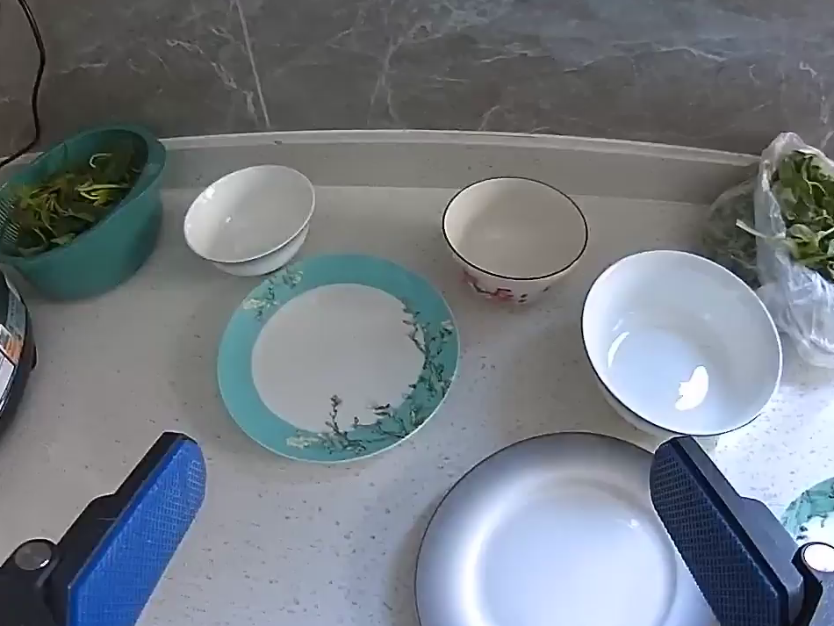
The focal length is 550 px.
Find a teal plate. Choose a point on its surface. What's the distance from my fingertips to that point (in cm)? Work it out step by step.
Where the fingertips would meet: pixel (425, 434), depth ≈ 13.1 cm
Teal plate: pixel (338, 355), depth ≈ 41.8 cm
Ahead = object depth − fingertip depth = 41.8 − 13.1 = 28.7 cm
Right of the fingertips ≈ -6.8 cm
Down from the fingertips ≈ 1.4 cm
Distance = √(ahead² + right² + down²) = √(28.7² + (-6.8)² + 1.4²) = 29.5 cm
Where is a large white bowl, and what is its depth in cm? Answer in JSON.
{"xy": [679, 339], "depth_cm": 41.2}
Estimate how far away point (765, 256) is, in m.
0.39
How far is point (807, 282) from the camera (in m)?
0.37
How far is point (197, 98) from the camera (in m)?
0.48
